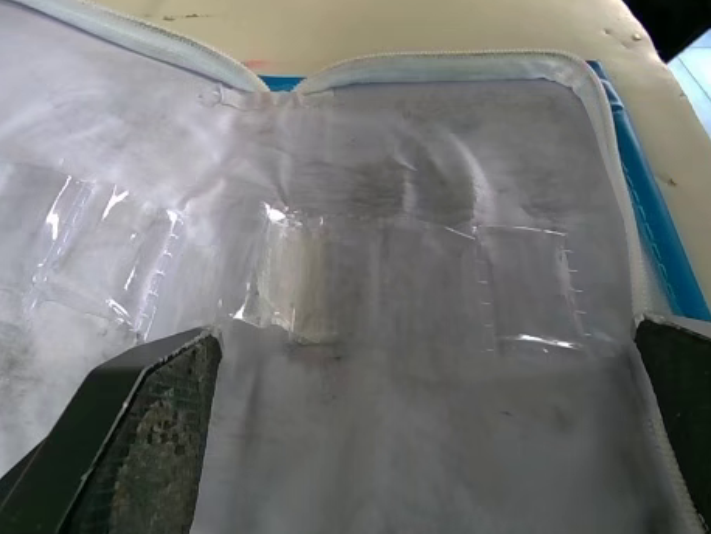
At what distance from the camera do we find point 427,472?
8.8cm

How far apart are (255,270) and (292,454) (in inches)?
1.46

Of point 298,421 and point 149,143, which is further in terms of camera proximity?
point 149,143

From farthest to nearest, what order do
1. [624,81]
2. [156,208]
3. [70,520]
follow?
[624,81], [156,208], [70,520]

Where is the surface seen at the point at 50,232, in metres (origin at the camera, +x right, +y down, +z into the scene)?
(-0.057, -0.007, 0.115)

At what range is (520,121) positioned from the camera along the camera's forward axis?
14.4cm

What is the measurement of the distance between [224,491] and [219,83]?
0.355 ft

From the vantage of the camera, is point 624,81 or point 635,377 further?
point 624,81

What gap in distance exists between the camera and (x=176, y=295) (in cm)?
11.2

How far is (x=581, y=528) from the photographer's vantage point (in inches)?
3.20

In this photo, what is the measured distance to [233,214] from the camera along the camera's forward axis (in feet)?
0.411

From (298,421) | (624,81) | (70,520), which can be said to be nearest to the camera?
(70,520)

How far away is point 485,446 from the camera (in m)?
0.091

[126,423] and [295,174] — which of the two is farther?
[295,174]

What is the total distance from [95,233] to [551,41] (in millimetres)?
145

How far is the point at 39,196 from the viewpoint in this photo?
0.121m

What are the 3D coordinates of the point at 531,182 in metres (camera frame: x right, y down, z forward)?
(0.037, -0.018, 0.129)

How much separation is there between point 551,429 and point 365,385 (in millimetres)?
30

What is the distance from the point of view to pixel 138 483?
0.067 m

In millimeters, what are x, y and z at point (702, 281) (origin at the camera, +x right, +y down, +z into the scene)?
(67, 3, 116)

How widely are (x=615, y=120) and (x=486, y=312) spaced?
0.074 metres

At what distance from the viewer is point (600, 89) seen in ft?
0.485

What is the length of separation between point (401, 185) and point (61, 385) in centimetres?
7.5
